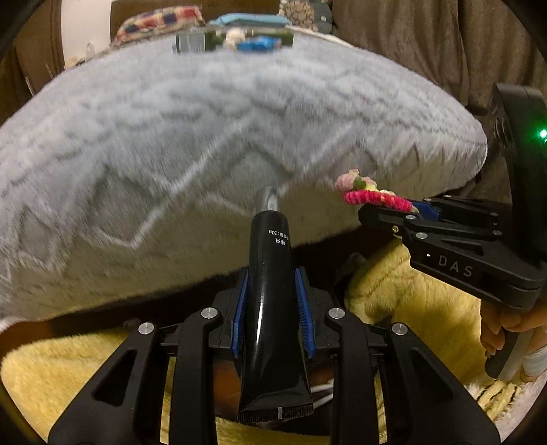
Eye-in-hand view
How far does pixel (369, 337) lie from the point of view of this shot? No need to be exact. 7 centimetres from the camera.
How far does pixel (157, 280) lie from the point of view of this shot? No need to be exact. 17 centimetres from the camera.
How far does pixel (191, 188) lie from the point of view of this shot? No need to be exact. 13 centimetres from the camera.
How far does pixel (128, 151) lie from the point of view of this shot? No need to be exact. 11 centimetres from the camera.
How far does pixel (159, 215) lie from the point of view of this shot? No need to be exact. 13 centimetres from the camera.
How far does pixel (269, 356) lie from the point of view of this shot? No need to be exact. 7 centimetres from the camera.
